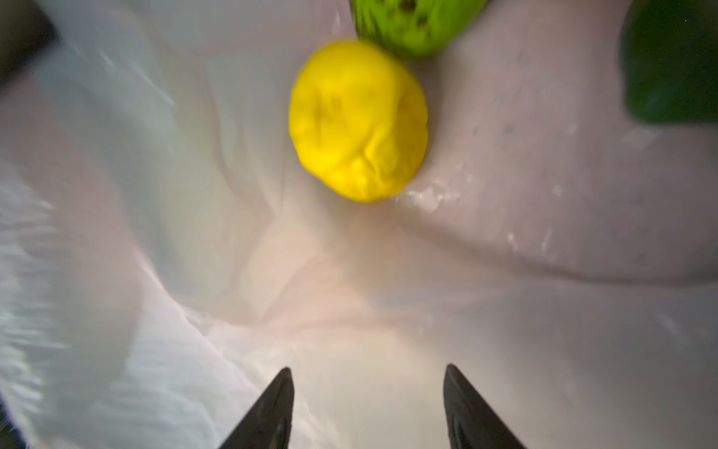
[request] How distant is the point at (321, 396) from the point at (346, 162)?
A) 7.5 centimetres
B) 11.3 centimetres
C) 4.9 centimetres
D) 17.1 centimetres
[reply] D
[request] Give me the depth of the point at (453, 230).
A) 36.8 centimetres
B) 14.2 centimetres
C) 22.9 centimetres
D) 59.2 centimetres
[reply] B
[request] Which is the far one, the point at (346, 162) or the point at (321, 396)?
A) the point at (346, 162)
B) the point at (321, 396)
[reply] B
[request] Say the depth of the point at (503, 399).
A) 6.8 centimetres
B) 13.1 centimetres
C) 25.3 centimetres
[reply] B
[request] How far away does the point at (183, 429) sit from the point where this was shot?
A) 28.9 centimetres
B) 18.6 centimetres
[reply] A
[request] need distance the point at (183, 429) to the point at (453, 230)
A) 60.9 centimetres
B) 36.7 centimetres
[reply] B
